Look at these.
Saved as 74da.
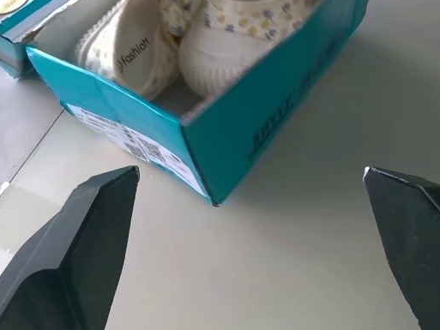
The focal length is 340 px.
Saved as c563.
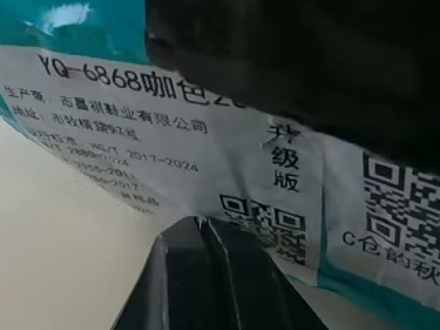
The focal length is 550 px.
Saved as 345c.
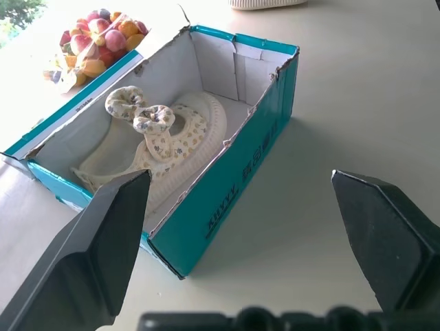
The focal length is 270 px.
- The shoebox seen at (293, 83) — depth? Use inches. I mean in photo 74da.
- 8.6 inches.
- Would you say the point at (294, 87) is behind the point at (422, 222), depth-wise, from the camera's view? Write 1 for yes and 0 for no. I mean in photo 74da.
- 1
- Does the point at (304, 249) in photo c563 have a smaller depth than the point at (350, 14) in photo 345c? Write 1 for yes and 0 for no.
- 1
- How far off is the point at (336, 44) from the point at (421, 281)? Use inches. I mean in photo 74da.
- 8.6 inches.
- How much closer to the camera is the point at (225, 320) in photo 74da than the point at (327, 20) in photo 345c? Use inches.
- 8.8 inches.
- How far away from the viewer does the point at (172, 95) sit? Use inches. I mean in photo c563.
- 2.9 inches.
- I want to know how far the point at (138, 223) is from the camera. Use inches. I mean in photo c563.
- 4.7 inches.
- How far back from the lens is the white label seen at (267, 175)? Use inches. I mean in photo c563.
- 3.1 inches.
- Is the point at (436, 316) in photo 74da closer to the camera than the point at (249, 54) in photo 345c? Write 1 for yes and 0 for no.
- 1
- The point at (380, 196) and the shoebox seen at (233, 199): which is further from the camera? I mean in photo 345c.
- The shoebox seen at (233, 199).
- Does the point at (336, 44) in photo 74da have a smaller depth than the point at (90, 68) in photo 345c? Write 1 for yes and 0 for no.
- 1
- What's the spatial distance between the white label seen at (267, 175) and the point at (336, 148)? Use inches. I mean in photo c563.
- 0.5 inches.
